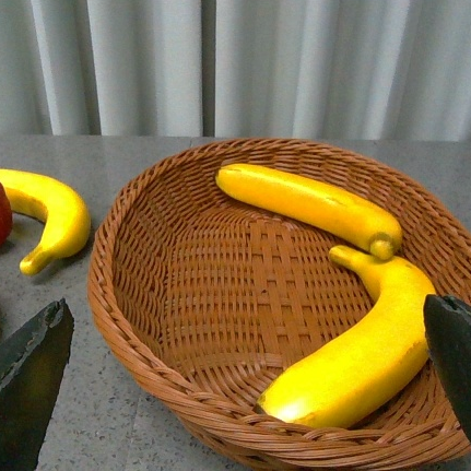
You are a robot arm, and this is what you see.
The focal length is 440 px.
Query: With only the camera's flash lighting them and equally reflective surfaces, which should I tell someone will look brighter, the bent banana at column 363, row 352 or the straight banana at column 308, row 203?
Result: The bent banana
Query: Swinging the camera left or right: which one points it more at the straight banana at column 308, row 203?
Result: Right
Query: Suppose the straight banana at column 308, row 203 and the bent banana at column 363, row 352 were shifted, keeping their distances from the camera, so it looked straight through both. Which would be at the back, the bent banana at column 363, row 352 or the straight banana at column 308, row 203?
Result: The straight banana
